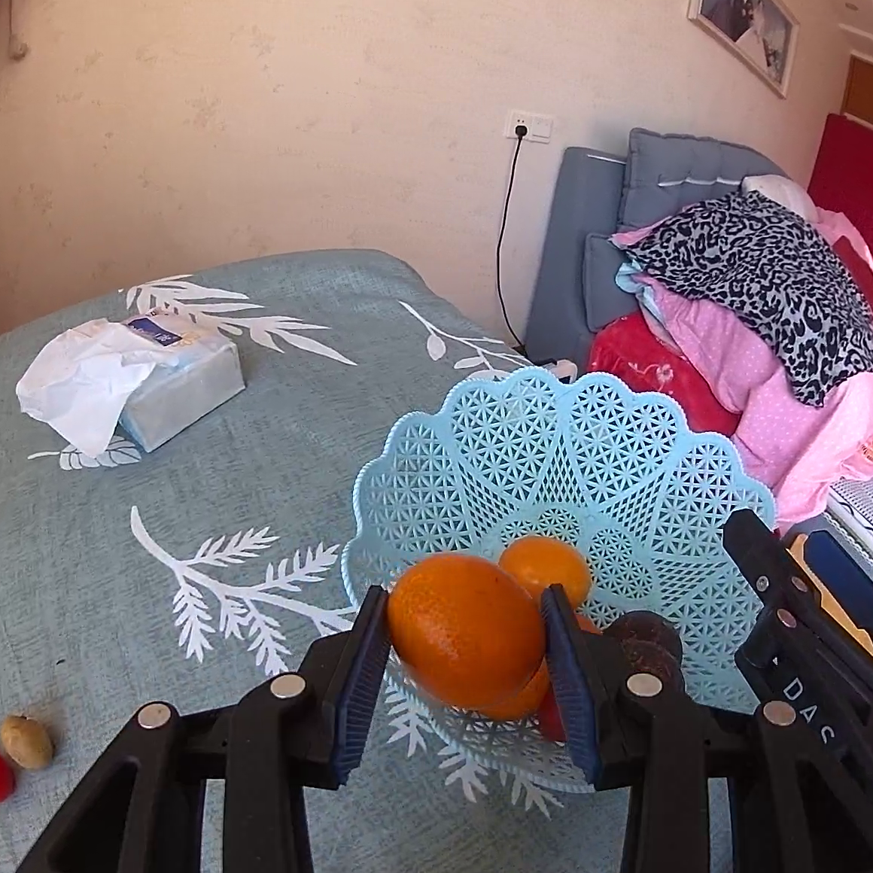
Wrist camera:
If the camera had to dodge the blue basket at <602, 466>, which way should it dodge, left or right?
left
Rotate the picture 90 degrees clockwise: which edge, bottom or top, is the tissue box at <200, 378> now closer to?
top
